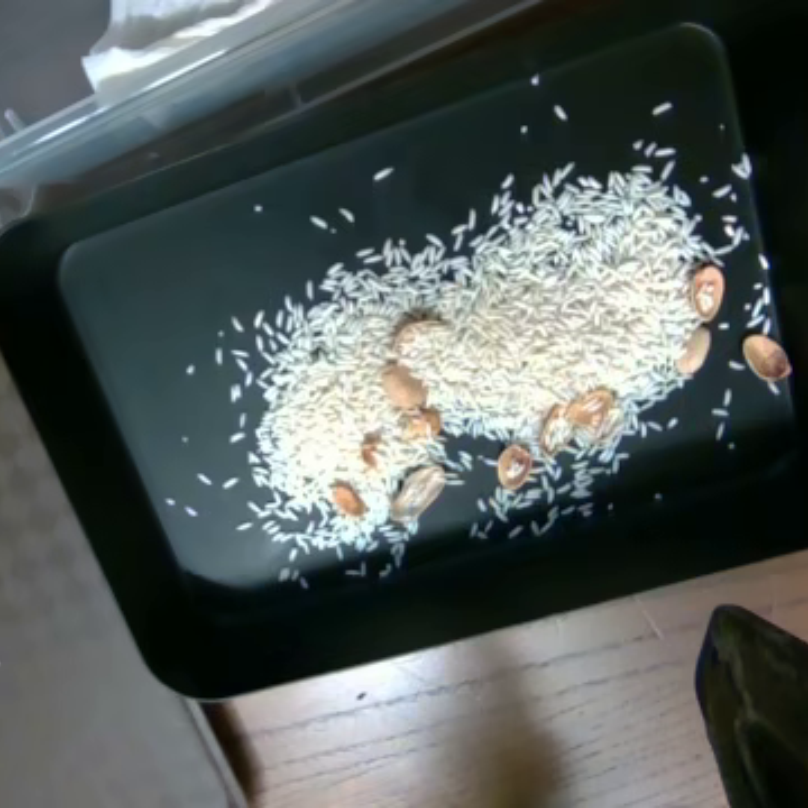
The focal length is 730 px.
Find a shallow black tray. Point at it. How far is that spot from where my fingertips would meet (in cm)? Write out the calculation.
Where the fingertips would meet: pixel (328, 668), depth: about 9.5 cm
Shallow black tray: pixel (124, 277), depth: about 27.4 cm
Forward = object depth - fingertip depth = 27.4 - 9.5 = 17.9 cm
Right of the fingertips: about -7.7 cm
Down from the fingertips: about -8.1 cm
Total distance = sqrt(forward^2 + right^2 + down^2) = sqrt(17.9^2 + (-7.7)^2 + (-8.1)^2) = 21.1 cm
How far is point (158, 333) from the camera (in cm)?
28.0
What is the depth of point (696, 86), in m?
0.244
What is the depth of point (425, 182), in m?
0.258
